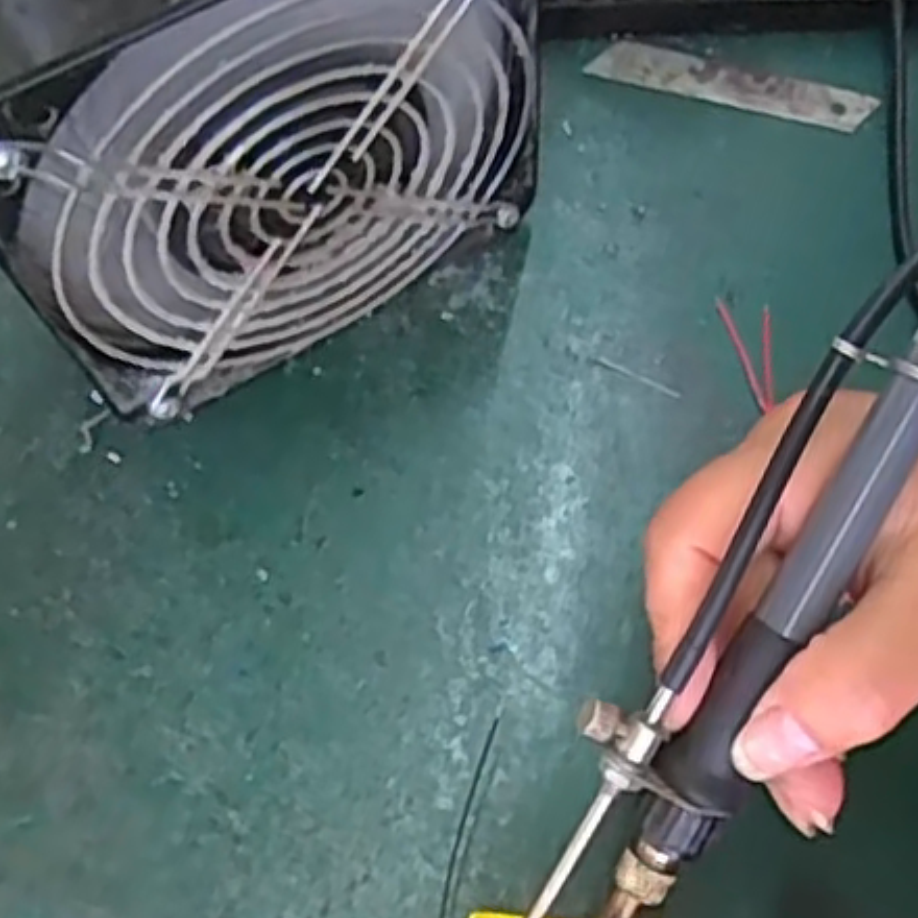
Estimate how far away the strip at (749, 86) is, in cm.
43.6
